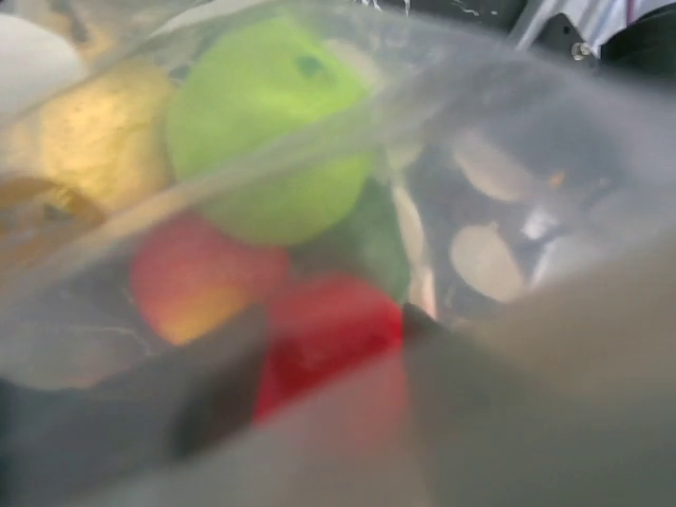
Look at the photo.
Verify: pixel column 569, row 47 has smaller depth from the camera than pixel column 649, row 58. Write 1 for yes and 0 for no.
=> 0
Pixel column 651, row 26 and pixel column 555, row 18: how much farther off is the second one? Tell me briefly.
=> Roughly 12.2 cm farther from the camera.
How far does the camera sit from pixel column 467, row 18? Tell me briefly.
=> The camera is 30.1 cm from pixel column 467, row 18.
